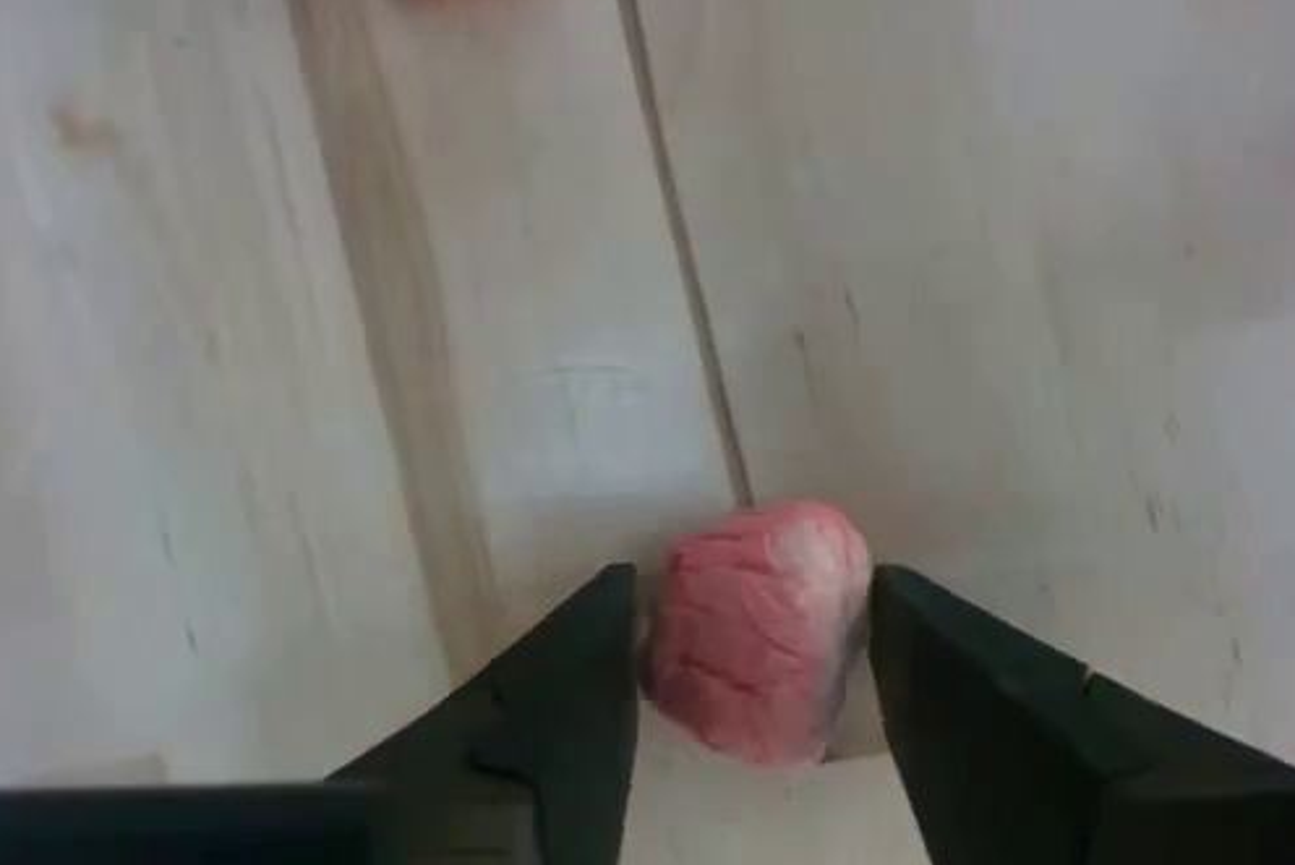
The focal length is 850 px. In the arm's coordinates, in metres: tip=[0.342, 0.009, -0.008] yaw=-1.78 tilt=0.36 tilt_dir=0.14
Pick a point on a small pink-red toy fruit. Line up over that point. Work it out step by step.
Small pink-red toy fruit: at (755, 631)
Where the gripper would land: (780, 607)
Offset right in the image ≈ -0.002 m
Offset up in the image ≈ 0.000 m
Image right, in the arm's axes = (cos(yaw), sin(yaw)) = (cos(-1.78), sin(-1.78)) = (-0.208, -0.978)
Image up, in the arm's axes = (-sin(yaw), cos(yaw)) = (0.978, -0.208)
Move = offset right × image right + offset up × image up = -0.002 × (-0.208, -0.978) + 0.000 × (0.978, -0.208) = (0.000, 0.002) m
New position = tip + move = (0.342, 0.009) + (0.000, 0.002) = (0.342, 0.011) m
Distance to move = √(0.000² + 0.002²) = 0.002 m
Lined up already (within 0.02 m)? 0.002 < 0.02, so yes
